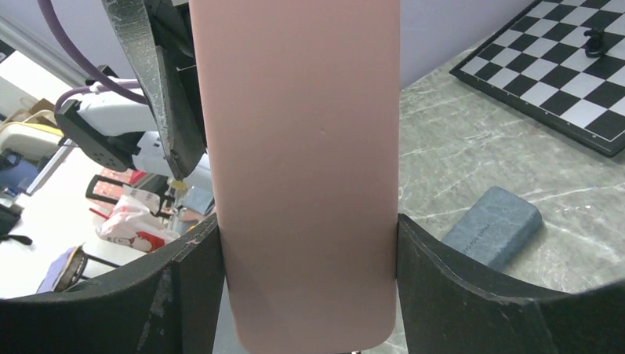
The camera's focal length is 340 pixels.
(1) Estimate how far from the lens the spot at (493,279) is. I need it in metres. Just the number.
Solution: 0.075
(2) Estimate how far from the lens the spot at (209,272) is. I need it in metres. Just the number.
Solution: 0.119
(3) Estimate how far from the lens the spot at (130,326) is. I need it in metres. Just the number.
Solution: 0.072
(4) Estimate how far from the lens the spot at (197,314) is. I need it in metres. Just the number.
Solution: 0.108
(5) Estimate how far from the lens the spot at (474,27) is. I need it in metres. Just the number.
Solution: 0.670
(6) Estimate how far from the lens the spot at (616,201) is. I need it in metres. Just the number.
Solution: 0.360
